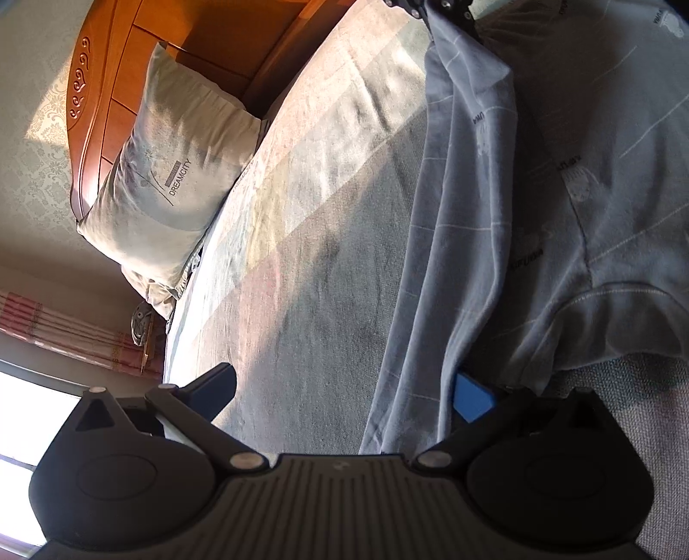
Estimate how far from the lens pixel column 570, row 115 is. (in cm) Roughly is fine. Its depth is about 12 centimetres.
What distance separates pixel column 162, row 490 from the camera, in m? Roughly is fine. Depth: 0.04 metres.
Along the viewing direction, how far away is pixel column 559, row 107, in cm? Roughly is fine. I'd say 12 centimetres.
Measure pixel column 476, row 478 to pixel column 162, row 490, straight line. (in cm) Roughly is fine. Estimated: 6 centimetres.
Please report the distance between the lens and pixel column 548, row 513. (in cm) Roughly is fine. Depth: 4 centimetres.
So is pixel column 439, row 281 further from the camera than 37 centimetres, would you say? no
